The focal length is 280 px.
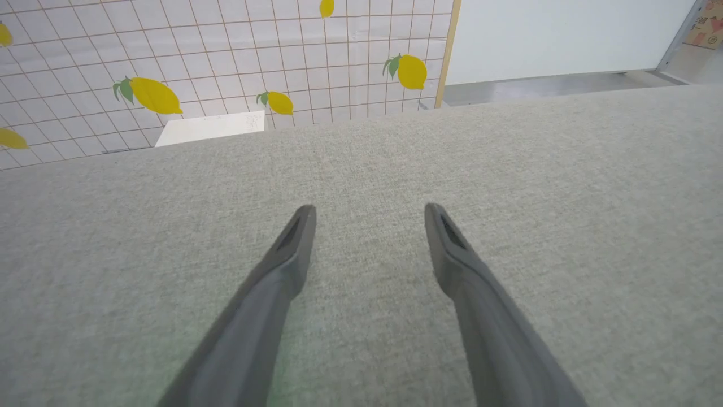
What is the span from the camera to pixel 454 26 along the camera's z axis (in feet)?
2.116

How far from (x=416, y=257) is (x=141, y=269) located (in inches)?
5.40

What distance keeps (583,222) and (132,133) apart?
2.716ft

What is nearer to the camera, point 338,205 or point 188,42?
point 338,205

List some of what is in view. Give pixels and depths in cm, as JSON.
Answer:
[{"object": "lemon-patterned tiled wall", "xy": [226, 57], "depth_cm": 57.7}]

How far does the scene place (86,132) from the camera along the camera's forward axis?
1.981ft

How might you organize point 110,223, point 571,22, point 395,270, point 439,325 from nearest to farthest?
point 439,325 → point 395,270 → point 110,223 → point 571,22

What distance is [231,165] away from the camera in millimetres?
207

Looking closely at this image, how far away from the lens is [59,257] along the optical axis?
0.143 meters

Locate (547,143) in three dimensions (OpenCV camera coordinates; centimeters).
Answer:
(15.0, -4.0, 21.8)

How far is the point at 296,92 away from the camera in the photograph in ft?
2.179

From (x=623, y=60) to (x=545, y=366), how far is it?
156.5 cm

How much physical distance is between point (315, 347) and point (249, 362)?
42 mm

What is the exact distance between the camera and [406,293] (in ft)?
0.402

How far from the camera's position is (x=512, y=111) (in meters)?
0.267

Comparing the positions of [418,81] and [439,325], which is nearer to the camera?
[439,325]

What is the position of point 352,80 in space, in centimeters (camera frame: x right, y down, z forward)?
(-1.6, -27.7, 67.8)

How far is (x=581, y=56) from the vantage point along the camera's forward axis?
102.3cm
